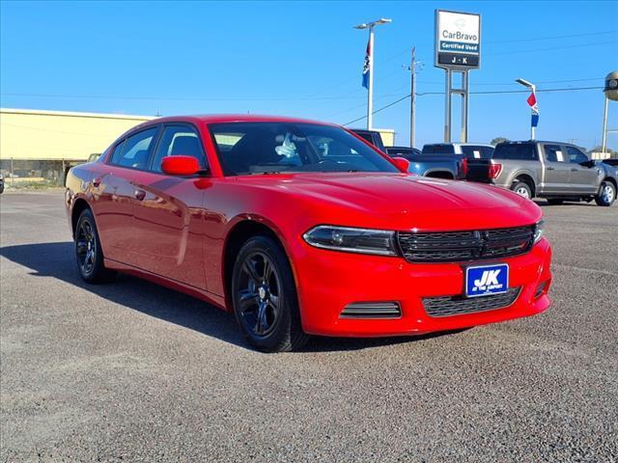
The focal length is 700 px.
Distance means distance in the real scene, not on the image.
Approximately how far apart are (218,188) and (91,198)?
243 cm

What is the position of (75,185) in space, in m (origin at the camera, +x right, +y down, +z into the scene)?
(-2.37, -0.47, 7.15)

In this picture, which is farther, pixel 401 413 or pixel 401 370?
pixel 401 370

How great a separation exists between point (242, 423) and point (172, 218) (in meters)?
2.28

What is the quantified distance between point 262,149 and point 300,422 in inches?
98.8

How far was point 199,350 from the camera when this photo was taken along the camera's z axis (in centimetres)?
450

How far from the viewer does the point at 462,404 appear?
342 centimetres

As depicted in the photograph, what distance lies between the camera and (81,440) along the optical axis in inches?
126

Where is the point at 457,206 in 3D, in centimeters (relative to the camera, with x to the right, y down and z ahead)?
(88, -15, 416)

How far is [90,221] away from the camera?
6.81m

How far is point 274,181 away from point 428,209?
110 cm

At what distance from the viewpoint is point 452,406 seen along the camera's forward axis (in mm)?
3395

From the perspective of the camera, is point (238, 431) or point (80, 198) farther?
point (80, 198)

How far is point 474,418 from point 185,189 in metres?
2.75

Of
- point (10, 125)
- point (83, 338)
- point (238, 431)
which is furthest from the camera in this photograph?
point (10, 125)

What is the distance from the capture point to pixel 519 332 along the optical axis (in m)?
4.70

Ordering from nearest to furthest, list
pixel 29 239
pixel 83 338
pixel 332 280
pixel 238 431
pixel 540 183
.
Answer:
pixel 238 431
pixel 332 280
pixel 83 338
pixel 29 239
pixel 540 183

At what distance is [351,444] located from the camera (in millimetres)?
3008

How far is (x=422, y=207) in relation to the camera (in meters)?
4.07

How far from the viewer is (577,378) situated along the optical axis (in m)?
3.74

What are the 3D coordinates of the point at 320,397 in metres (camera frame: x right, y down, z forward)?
(0.06, 0.85, 3.57)

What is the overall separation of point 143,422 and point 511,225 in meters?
2.36

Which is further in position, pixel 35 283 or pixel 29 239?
pixel 29 239
